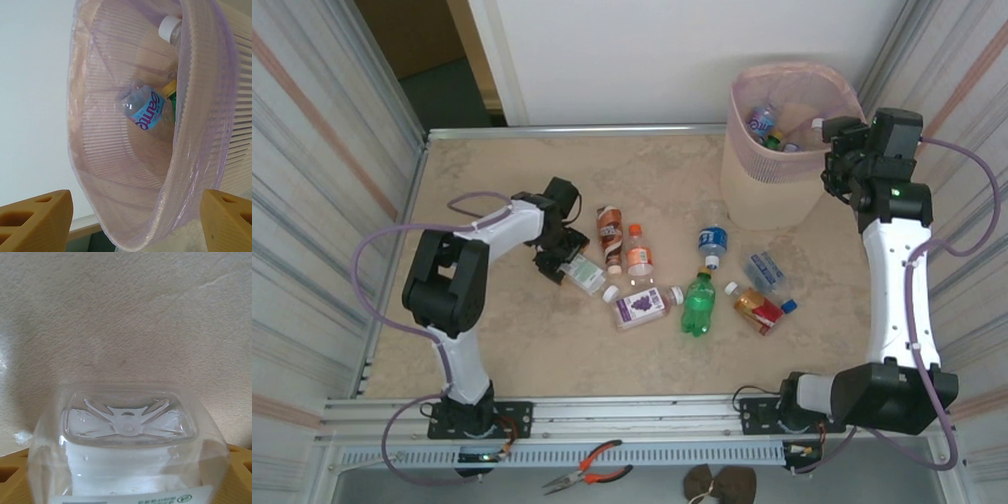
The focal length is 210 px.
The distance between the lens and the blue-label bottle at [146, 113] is 12.4in.
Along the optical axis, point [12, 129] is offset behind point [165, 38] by 9.8in.
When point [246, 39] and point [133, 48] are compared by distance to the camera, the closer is point [246, 39].
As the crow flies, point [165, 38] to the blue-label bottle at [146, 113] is 4.3in.
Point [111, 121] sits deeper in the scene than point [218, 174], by 8.1in.
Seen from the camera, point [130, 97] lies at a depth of 12.7in.
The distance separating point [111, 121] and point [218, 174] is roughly 9.1in.
